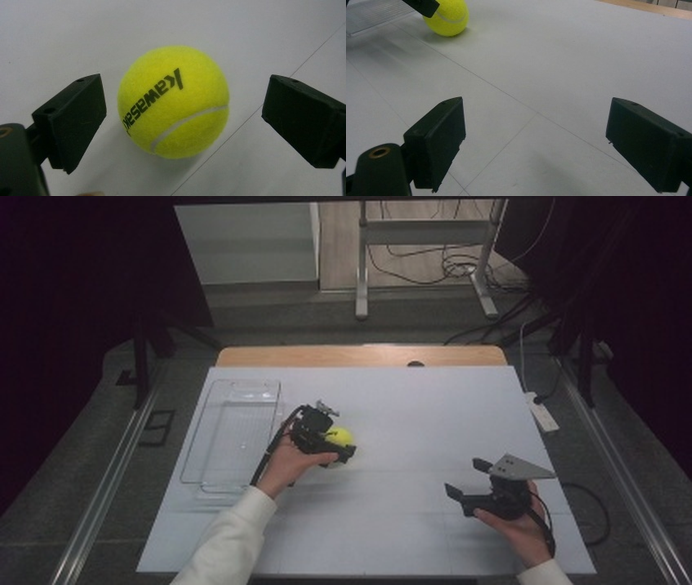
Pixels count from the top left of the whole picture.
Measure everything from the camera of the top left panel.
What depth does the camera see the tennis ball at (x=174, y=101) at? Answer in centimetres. 7.6 centimetres
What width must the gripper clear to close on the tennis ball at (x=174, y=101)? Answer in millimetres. 56 millimetres
